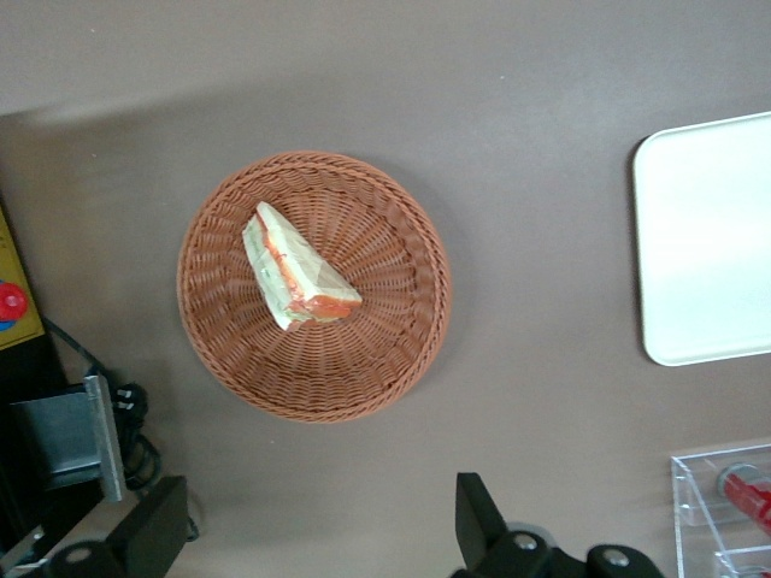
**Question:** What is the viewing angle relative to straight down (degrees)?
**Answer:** 12

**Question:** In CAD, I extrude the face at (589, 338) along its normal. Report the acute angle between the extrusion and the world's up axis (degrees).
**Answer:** 0

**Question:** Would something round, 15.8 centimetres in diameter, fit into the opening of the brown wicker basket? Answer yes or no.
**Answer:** Yes.

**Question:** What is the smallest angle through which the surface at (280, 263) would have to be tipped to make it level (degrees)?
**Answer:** 42

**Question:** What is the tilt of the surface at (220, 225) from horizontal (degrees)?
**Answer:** 61

